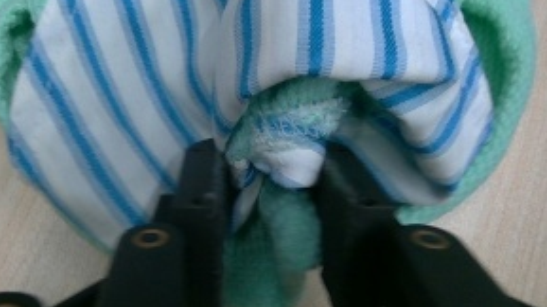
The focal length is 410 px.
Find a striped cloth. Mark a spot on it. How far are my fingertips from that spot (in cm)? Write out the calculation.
Where the fingertips would meet: pixel (264, 175), depth ≈ 11.4 cm
Striped cloth: pixel (207, 10), depth ≈ 9.0 cm
Ahead = object depth − fingertip depth = 9.0 − 11.4 = -2.4 cm
Right of the fingertips ≈ -1.4 cm
Down from the fingertips ≈ -3.7 cm
Distance = √(ahead² + right² + down²) = √((-2.4)² + (-1.4)² + (-3.7)²) = 4.6 cm
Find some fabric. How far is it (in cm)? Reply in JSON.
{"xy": [265, 237], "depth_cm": 9.0}
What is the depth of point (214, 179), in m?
0.08
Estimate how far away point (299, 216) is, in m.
0.09
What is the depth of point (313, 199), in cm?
8.8
